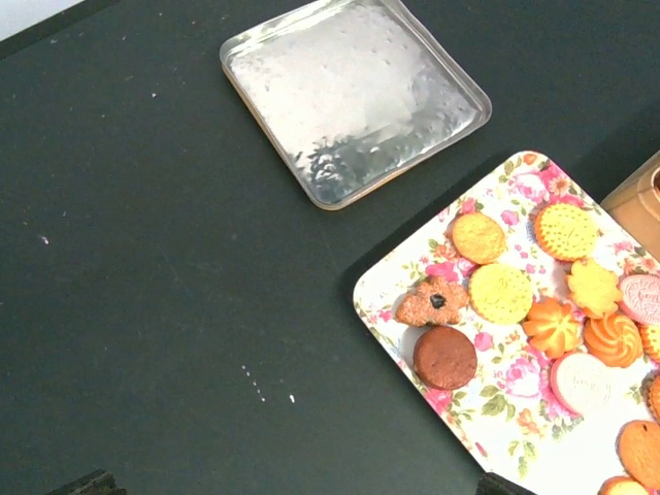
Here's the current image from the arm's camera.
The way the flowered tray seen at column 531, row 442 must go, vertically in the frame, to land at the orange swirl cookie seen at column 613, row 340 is up.
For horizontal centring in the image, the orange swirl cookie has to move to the left.
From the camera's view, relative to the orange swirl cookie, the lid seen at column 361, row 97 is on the left.
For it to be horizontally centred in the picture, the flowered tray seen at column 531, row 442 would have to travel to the left.
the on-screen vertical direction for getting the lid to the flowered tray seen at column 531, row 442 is down
